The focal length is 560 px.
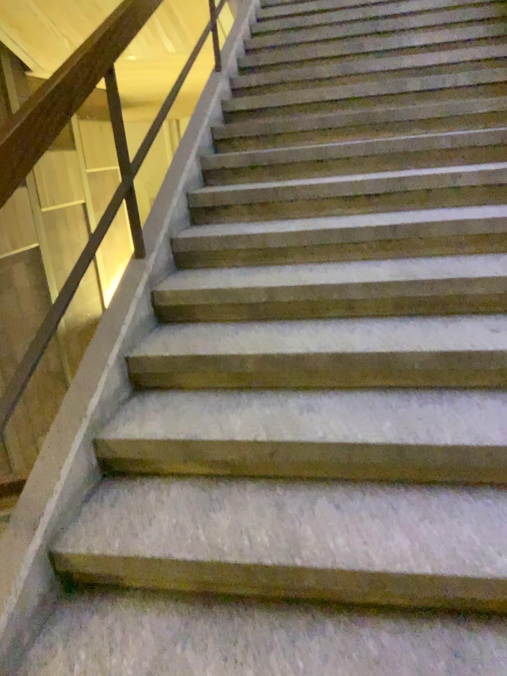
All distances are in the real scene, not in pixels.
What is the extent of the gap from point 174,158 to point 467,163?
1459 millimetres

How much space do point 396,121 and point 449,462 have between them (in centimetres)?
220

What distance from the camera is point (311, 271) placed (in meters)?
2.18

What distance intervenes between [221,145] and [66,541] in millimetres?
2376

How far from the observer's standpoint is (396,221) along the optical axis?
242 cm

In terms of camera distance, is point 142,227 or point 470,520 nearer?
point 470,520

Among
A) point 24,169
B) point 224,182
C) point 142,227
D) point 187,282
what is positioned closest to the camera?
point 24,169

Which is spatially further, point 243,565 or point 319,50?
point 319,50

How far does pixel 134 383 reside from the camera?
80.7 inches

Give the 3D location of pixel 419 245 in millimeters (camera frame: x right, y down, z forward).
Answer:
(681, -345, 2273)

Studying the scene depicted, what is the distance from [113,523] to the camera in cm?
156

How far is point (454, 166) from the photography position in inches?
107

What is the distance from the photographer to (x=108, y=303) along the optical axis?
209cm

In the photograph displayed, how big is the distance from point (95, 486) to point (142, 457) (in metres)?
0.17

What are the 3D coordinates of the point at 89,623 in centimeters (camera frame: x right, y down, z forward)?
(-41, 74, 142)

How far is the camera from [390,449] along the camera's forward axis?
163cm

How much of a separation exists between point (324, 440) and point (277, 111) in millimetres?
2469

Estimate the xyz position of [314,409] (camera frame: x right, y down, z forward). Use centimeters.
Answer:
(20, 25, 177)

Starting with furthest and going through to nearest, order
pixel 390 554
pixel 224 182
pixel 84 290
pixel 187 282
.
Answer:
pixel 224 182
pixel 187 282
pixel 84 290
pixel 390 554

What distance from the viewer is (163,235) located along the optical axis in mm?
2496

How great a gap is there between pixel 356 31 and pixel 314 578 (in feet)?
12.4

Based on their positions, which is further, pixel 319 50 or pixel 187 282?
pixel 319 50

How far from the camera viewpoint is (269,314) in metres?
2.20
